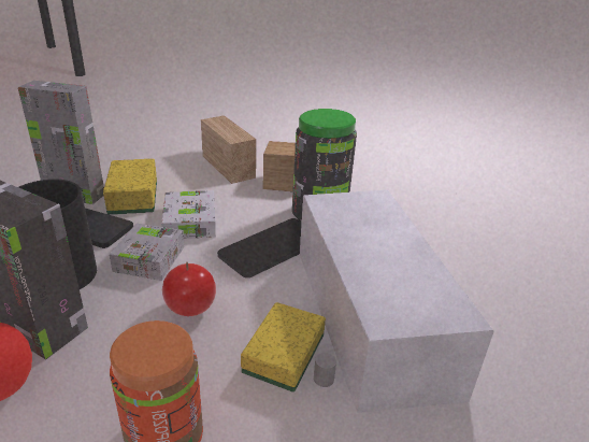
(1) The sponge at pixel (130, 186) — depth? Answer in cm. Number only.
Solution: 75.1
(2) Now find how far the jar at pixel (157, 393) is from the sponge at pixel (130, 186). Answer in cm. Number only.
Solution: 44.6
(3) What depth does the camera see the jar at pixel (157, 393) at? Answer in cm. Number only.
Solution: 36.9
